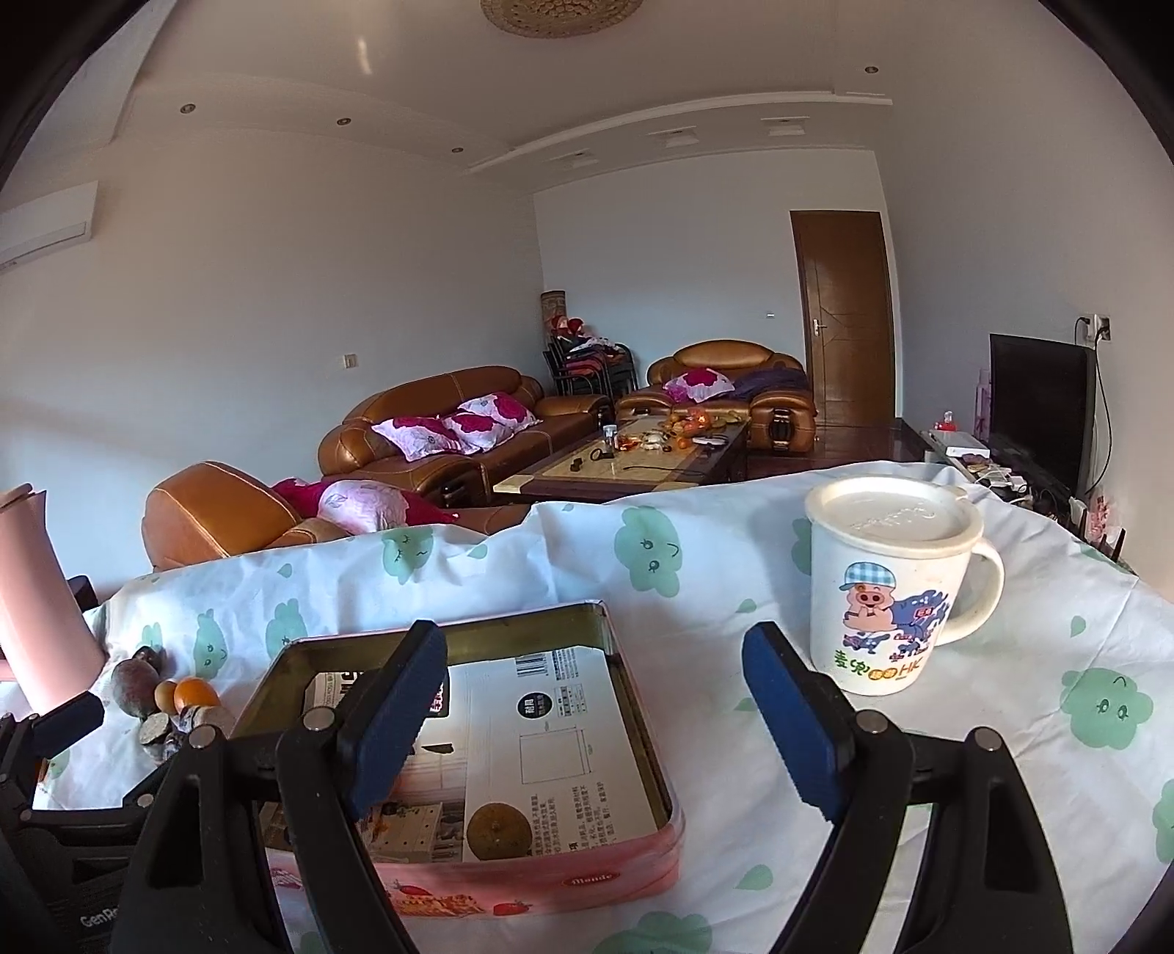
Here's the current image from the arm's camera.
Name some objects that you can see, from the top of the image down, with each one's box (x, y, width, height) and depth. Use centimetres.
brown wooden door: [791, 211, 104, 215]; 330.6 cm
brown leather sofa: [616, 340, 200, 113]; 304.1 cm
brown leather sofa: [318, 366, 293, 142]; 228.0 cm
pink floral pillow: [663, 368, 71, 35]; 343.7 cm
pink floral pillow: [457, 392, 82, 42]; 308.8 cm
pink floral pillow: [442, 411, 71, 43]; 265.1 cm
wooden coffee table: [493, 415, 255, 88]; 176.1 cm
pink floral pillow: [372, 417, 91, 45]; 231.9 cm
white cartoon mug: [806, 476, 199, 220]; 16.0 cm
pink floral pillow: [317, 479, 139, 56]; 125.6 cm

